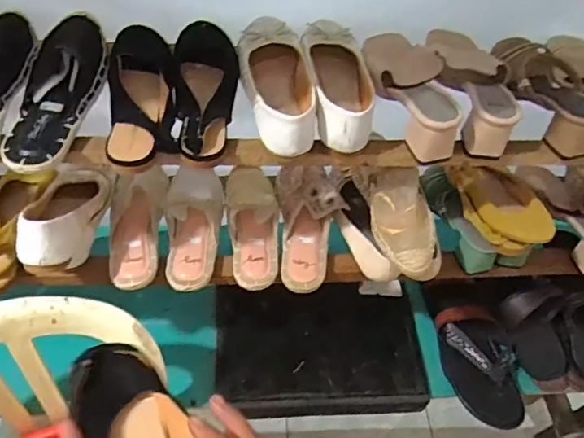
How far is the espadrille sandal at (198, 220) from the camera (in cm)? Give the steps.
Opposite edges: (198, 167), (185, 292)
Physical size parallel to the image plane ≈ 18.9 cm
Size in pixels = √((198 - 185)² + (292 - 167)²) = 126 px
Focal length ≈ 530 px
Distance from the camera = focal length · physical size / size in pixels = 530 · 18.9 / 126 = 79.5 cm
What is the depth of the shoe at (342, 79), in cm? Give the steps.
Opposite edges: (327, 19), (353, 153)
Physical size parallel to the image plane ≈ 17.3 cm
Size in pixels = √((353 - 327)² + (153 - 19)²) = 136 px
Distance from the camera = focal length · physical size / size in pixels = 530 · 17.3 / 136 = 67.4 cm
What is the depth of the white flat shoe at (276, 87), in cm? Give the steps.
Opposite edges: (256, 18), (302, 154)
Physical size parallel to the image plane ≈ 18.1 cm
Size in pixels = √((302 - 256)² + (154 - 18)²) = 144 px
Distance from the camera = focal length · physical size / size in pixels = 530 · 18.1 / 144 = 66.6 cm
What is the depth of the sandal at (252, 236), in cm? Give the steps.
Opposite edges: (250, 167), (258, 290)
Physical size parallel to the image plane ≈ 19.0 cm
Size in pixels = √((258 - 250)² + (290 - 167)²) = 123 px
Distance from the camera = focal length · physical size / size in pixels = 530 · 19.0 / 123 = 81.9 cm
